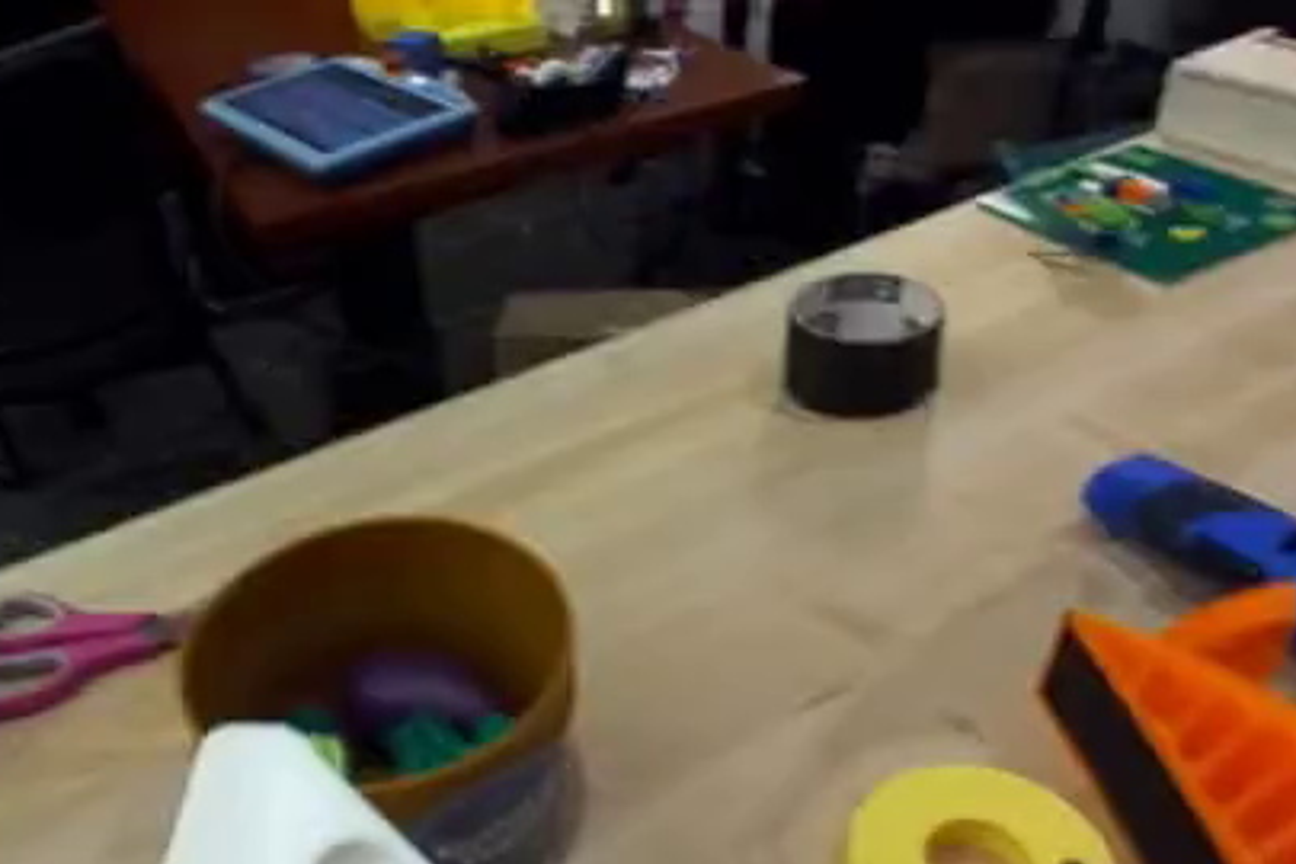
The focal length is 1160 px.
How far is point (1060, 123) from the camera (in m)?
2.344
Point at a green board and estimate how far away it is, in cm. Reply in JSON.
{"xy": [1224, 212], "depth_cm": 77.5}
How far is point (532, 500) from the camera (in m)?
0.617
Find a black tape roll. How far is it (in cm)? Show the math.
Position in the image: (868, 315)
Opposite edges: (788, 344), (939, 344)
Span in the image = 939 − 788 = 151 px
True span ≈ 7.8 cm
Depth = focal length × true span / span in the image = 1160 × 7.8 / 151 = 59.9 cm
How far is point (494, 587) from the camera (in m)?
0.449
